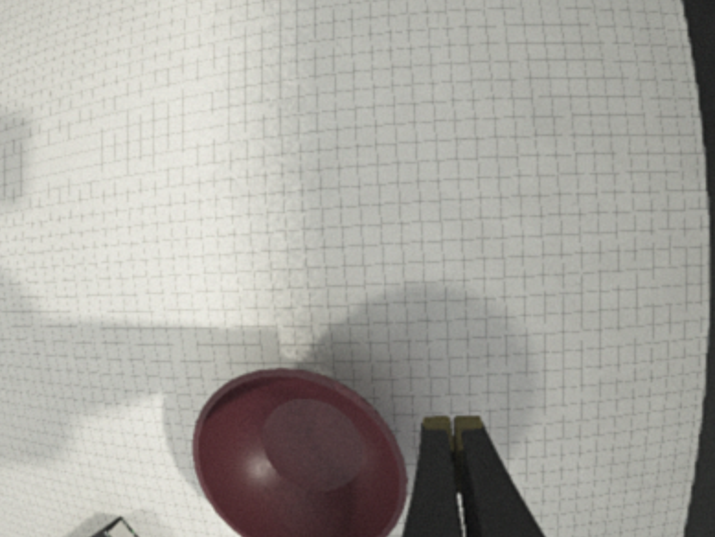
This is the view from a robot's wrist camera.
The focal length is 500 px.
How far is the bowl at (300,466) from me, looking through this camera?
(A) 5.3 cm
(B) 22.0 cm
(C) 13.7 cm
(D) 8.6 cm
(B)
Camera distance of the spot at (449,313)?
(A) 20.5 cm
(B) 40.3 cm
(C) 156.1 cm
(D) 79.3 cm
(A)
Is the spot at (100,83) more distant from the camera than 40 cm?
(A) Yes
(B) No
(B)
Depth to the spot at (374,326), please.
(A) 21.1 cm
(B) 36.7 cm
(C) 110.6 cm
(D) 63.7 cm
(A)
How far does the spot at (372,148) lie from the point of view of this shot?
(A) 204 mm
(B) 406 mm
(A)
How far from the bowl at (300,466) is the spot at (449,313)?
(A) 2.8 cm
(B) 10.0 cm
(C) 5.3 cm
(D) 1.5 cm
(B)
